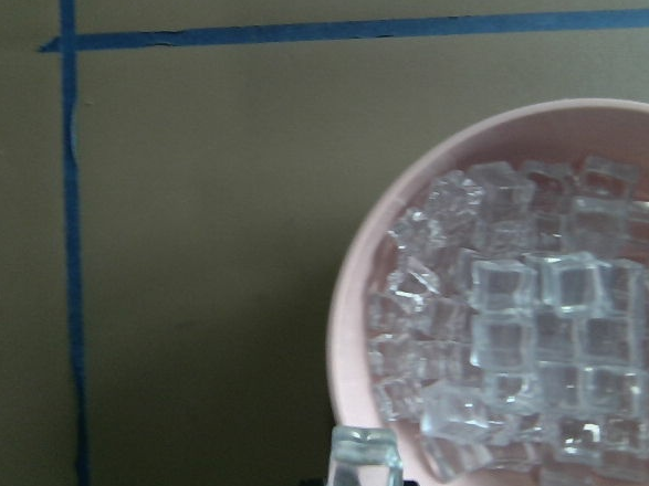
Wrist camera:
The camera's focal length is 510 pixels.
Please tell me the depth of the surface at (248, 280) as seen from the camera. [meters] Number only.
0.308

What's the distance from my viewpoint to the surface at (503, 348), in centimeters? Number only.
24.4

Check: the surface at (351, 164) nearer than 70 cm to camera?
Yes.

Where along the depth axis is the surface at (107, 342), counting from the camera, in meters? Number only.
0.316

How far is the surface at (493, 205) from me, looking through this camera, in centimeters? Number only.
24.2

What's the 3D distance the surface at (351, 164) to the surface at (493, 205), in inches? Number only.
3.6

